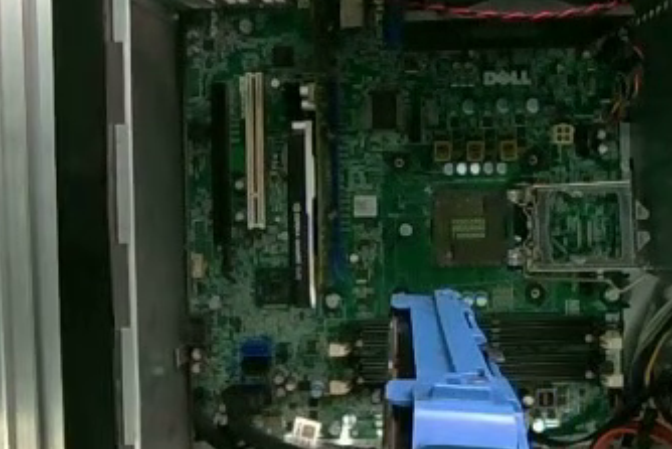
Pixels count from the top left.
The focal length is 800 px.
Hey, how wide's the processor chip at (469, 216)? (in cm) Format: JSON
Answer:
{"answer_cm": 4}
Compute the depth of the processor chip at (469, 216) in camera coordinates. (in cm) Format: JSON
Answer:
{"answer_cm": 45}
